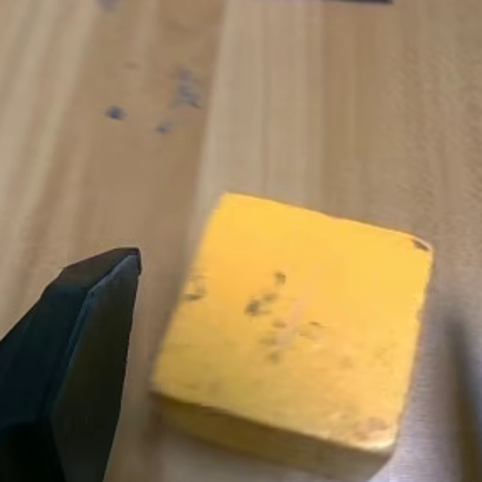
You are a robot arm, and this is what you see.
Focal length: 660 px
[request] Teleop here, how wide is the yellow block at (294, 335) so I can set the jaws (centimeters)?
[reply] 3.8 cm
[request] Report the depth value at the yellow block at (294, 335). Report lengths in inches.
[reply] 4.1 in
